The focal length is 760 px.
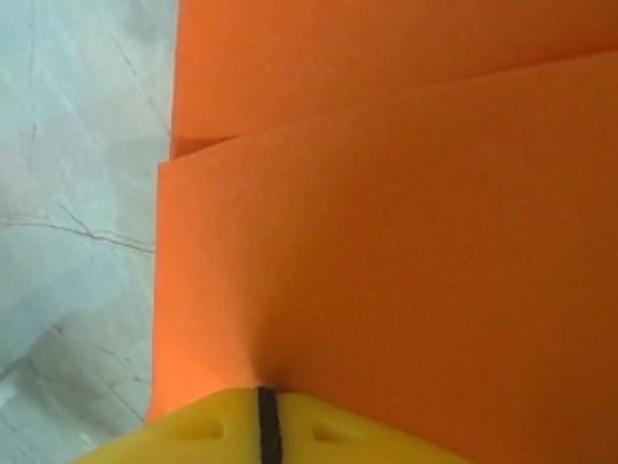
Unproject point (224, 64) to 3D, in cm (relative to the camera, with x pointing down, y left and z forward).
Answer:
(-1.5, 0.8, 6.8)

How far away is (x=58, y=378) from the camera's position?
15.9 centimetres

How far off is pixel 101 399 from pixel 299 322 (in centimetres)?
7.9

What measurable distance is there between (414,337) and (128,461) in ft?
0.097

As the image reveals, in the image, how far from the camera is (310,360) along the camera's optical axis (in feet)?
0.276

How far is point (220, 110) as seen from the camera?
72mm

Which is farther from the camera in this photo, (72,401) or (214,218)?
(72,401)

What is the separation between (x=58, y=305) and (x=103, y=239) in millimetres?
34

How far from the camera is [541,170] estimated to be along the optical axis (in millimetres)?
52

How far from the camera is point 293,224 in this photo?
0.073 metres

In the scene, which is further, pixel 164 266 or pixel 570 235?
pixel 164 266

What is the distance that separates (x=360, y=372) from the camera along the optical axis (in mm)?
79

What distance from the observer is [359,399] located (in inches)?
3.23

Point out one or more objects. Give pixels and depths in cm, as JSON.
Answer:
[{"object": "paper", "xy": [526, 68], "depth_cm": 4.8}]

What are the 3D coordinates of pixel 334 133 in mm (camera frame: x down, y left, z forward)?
(-8, -2, 63)

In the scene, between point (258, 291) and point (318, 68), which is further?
point (258, 291)

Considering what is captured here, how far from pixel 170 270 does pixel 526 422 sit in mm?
46

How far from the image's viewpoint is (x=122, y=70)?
0.266ft
